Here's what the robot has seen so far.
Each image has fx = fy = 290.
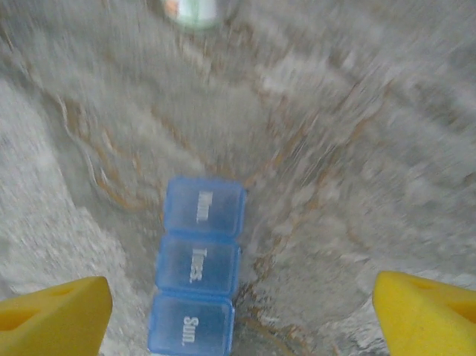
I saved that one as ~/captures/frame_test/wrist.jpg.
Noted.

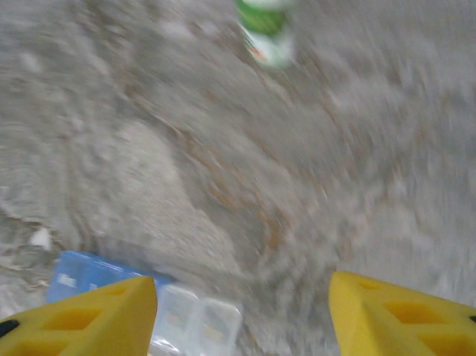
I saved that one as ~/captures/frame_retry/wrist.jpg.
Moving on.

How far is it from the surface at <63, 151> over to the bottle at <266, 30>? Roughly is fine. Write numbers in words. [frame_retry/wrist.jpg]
twenty-one centimetres
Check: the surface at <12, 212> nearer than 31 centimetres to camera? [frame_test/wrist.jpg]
yes
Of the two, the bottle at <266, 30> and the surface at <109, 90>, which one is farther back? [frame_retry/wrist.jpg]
the surface at <109, 90>
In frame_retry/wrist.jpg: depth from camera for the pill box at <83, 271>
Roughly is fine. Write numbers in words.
twenty-one centimetres
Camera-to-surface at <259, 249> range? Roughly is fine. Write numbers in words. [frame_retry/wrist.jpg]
twenty-one centimetres
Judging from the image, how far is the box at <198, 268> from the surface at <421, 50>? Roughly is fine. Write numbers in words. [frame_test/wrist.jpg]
nineteen centimetres
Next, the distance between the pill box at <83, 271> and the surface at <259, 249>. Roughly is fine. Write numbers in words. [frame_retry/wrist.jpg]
thirteen centimetres
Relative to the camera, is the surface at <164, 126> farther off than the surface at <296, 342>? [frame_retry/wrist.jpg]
yes
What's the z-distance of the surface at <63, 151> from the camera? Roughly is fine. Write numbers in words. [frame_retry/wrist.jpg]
twenty-six centimetres
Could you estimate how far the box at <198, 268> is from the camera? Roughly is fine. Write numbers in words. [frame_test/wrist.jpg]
fourteen centimetres
